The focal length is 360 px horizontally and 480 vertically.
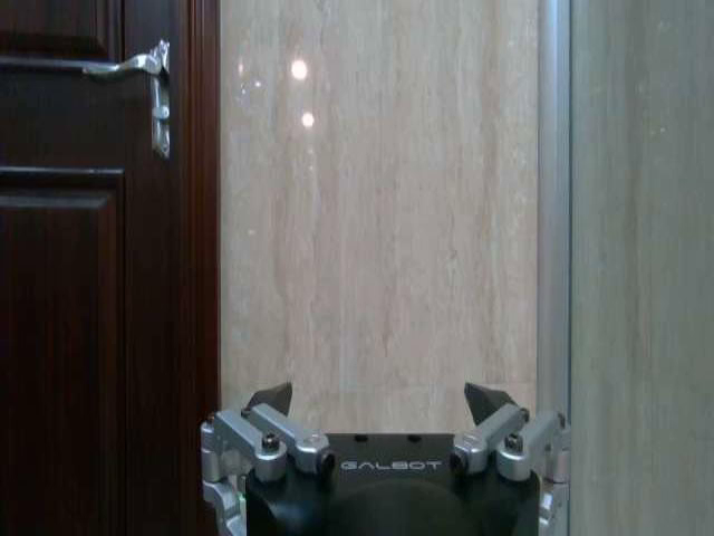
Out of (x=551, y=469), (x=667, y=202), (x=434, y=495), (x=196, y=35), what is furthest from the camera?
(x=667, y=202)

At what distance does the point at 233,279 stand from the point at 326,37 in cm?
31.5

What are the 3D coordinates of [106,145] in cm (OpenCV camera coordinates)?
(-44.1, -16.7, 61.3)

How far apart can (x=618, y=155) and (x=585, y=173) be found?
0.279 feet

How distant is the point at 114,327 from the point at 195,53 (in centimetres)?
37.4

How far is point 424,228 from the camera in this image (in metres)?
0.57

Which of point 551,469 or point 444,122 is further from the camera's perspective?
point 444,122

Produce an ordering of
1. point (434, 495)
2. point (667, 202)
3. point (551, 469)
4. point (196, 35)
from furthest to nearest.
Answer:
point (667, 202), point (196, 35), point (551, 469), point (434, 495)

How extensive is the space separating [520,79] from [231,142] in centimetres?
47.3

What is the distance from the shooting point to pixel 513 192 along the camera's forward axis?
59.2 centimetres

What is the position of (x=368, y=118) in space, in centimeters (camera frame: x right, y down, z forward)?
(1.0, -18.4, 56.5)

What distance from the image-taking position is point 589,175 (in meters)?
0.59

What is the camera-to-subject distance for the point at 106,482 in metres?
0.61

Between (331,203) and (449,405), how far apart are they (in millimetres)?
304

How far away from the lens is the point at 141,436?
2.031 feet

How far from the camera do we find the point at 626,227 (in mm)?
612

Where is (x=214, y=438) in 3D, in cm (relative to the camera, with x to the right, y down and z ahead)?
(-6.0, 5.0, 14.6)

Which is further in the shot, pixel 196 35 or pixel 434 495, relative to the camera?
pixel 196 35

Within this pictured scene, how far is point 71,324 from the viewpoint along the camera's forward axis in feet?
1.99

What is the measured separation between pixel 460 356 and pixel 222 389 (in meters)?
0.37

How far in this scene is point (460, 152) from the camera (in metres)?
0.58

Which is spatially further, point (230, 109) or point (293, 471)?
point (230, 109)

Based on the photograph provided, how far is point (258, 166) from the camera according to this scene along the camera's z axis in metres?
0.55
